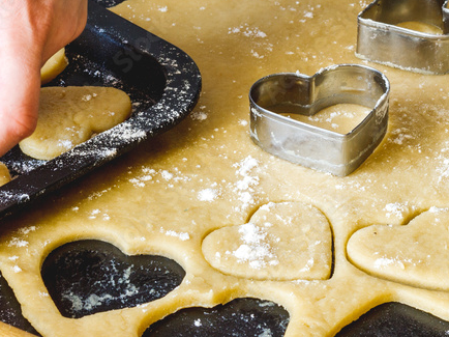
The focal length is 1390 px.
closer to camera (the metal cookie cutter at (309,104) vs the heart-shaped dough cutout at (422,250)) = heart-shaped dough cutout
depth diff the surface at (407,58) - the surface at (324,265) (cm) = 12
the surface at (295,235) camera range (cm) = 58
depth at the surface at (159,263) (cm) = 58
